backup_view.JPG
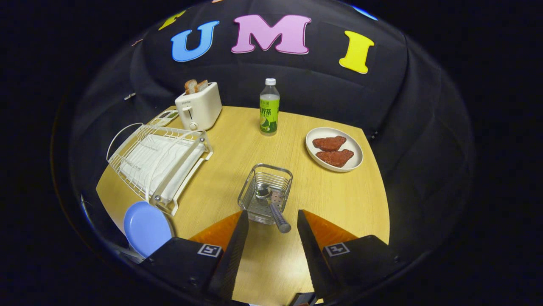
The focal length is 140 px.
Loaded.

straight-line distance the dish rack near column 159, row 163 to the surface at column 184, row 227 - 9.9 inches
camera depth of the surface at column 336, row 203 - 11.6 inches
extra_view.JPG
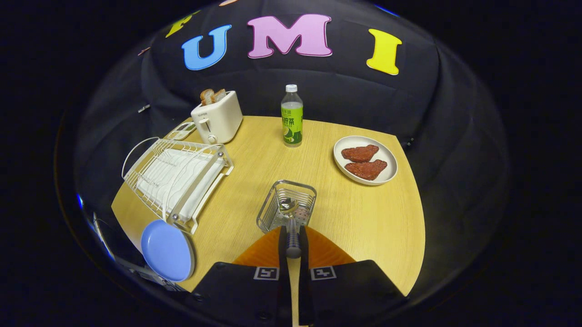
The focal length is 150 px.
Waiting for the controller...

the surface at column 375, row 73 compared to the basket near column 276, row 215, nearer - The basket near column 276, row 215
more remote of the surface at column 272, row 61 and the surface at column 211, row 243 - The surface at column 272, row 61
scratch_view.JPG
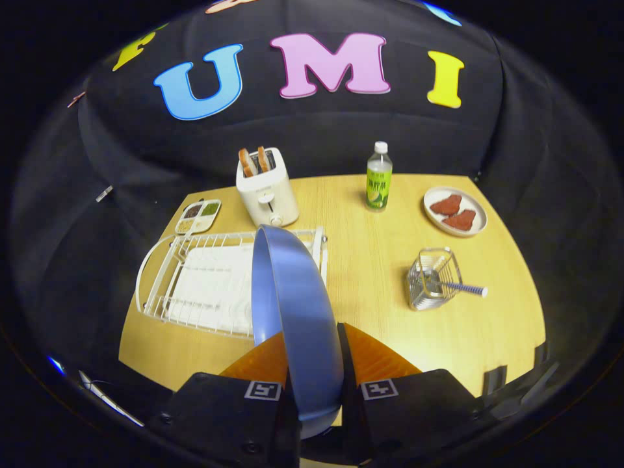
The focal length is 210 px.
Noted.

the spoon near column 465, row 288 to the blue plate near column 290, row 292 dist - 11.9 inches
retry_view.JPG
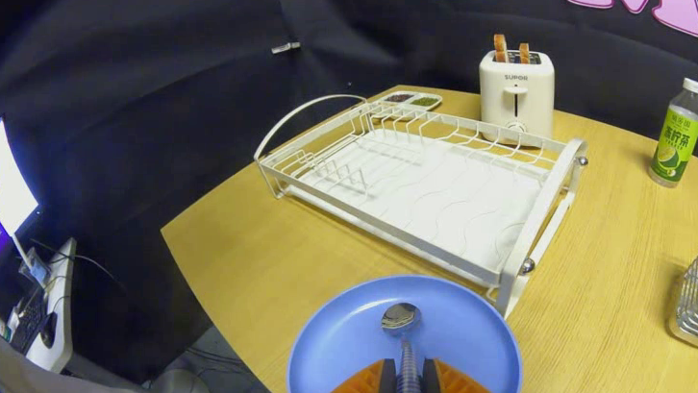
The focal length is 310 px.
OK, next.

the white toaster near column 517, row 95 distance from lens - 16.0 inches
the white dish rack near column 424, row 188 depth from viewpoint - 16.5 inches
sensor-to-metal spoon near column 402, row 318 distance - 9.3 inches
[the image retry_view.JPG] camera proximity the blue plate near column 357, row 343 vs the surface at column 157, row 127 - The blue plate near column 357, row 343
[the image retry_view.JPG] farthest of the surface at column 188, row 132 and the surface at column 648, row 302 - The surface at column 188, row 132
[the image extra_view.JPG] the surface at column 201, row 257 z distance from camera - 8.4 inches
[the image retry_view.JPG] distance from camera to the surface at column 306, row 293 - 13.1 inches
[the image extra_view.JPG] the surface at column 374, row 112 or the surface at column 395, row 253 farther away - The surface at column 374, row 112
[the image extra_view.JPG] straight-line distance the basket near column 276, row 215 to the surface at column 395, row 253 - 11.0 inches
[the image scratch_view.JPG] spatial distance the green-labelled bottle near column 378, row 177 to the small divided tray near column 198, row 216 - 21.5 inches
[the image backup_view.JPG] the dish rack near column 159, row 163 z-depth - 13.0 inches
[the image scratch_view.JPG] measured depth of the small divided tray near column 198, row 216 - 24.2 inches
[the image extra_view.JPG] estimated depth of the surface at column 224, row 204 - 12.5 inches
